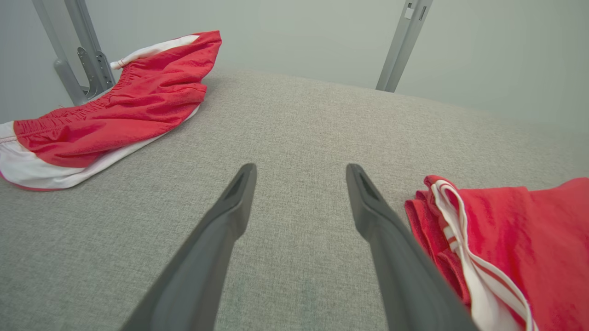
viewer distance to the garment at (505,239): 16 centimetres
depth diff the spot at (80,67) - the spot at (331,174): 48 centimetres
the spot at (522,159) depth (from camera): 28 centimetres
camera range to the spot at (230,207): 8 centimetres
the spot at (334,71) camera range: 69 centimetres
larger camera distance the spot at (121,52) or the spot at (334,308): The spot at (121,52)
